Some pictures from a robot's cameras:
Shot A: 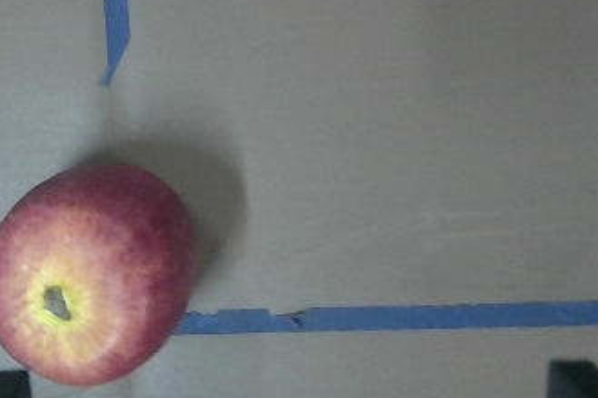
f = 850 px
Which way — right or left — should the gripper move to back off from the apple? right
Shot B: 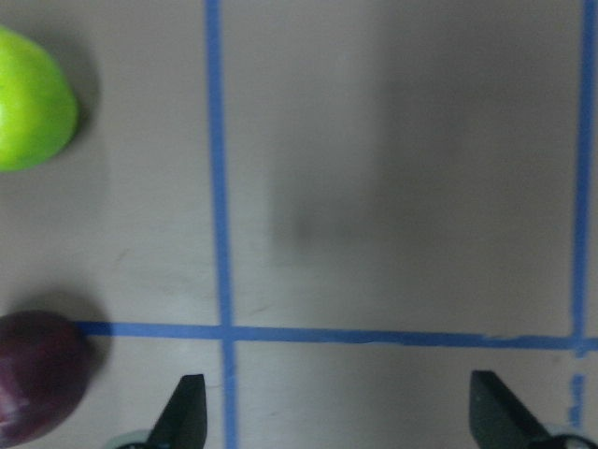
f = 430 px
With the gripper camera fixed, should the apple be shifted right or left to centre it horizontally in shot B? right
